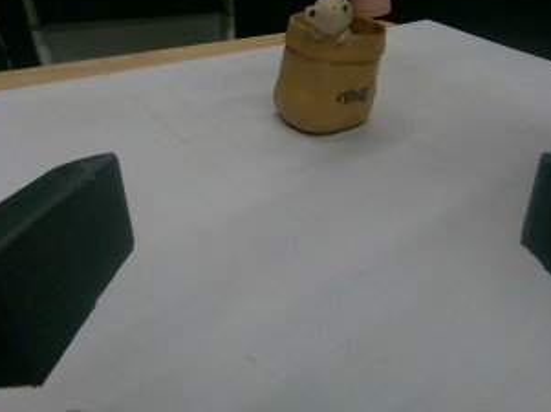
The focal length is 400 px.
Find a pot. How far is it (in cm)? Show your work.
Position in the image: (328, 74)
Opposite edges: (284, 50), (377, 70)
Span in the image = sqrt((377 - 284)^2 + (70 - 50)^2) = 95 px
True span ≈ 7.3 cm
Depth = focal length * true span / span in the image = 400 * 7.3 / 95 = 30.7 cm
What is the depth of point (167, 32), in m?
1.692
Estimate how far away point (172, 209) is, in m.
0.230
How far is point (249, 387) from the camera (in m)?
0.152
